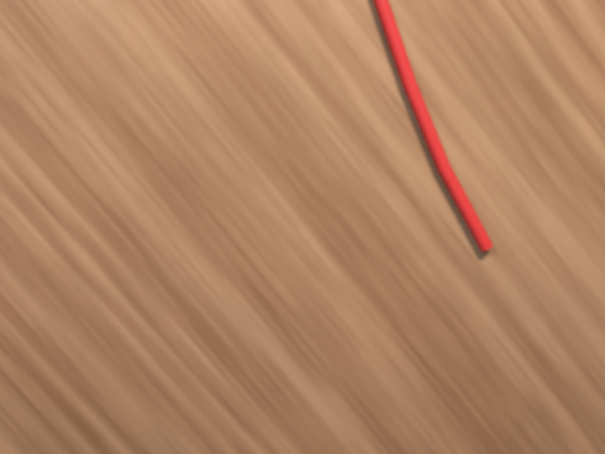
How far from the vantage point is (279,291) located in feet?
1.261

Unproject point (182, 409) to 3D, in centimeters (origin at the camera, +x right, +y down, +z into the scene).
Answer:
(-4.8, 7.2, 39.2)

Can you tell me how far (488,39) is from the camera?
0.368 m

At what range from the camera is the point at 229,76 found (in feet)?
1.190

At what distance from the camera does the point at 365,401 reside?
0.398 meters

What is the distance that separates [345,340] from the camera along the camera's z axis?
1.284 feet

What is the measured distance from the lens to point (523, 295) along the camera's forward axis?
0.394m

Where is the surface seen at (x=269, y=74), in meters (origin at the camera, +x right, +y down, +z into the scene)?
(-0.012, -0.056, 0.364)

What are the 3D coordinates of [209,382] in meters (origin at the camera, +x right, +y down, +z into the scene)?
(-0.037, 0.061, 0.391)

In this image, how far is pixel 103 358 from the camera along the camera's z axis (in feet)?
1.261

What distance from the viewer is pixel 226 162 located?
370mm

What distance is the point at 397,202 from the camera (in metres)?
0.380
